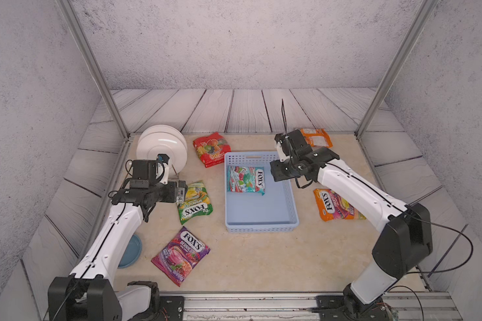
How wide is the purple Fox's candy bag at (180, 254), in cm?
16.0
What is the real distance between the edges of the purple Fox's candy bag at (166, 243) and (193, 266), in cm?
12.5
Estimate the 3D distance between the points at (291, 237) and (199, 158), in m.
0.503
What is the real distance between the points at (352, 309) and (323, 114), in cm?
80.7
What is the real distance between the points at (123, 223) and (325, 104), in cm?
98.1
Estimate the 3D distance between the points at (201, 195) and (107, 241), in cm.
52.9
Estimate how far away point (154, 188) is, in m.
0.695
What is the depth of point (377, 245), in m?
0.483
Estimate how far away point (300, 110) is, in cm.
116.0
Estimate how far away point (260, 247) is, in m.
0.878
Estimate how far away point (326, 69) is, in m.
1.005
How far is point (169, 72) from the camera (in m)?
1.017
